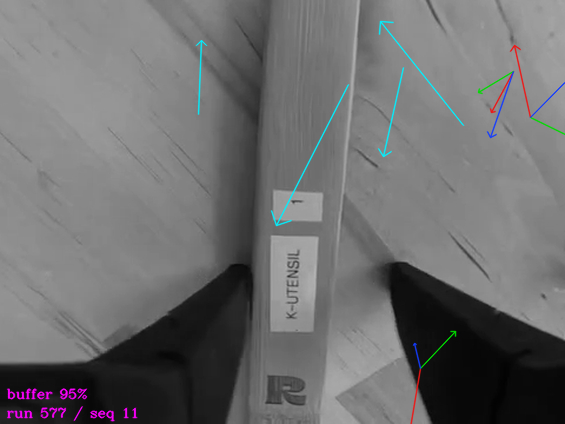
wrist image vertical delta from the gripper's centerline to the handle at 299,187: 30 millimeters up.
